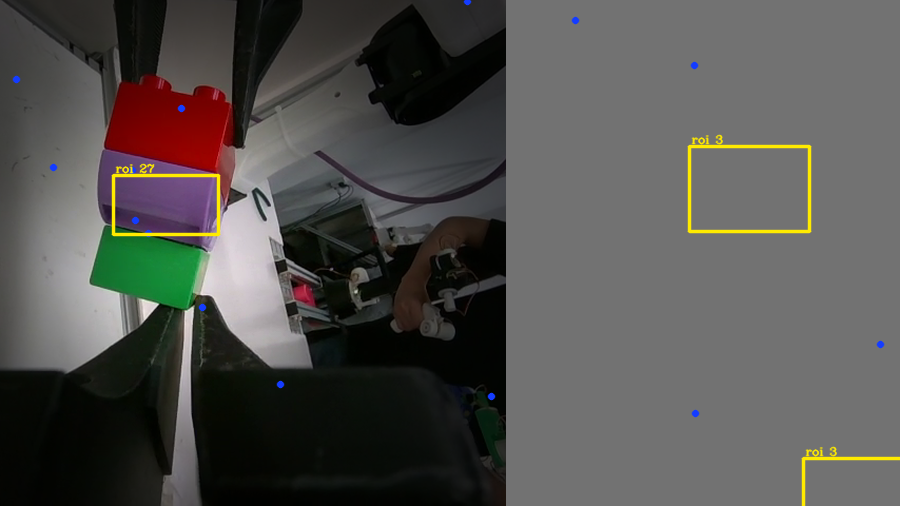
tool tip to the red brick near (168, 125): 6.5 cm.
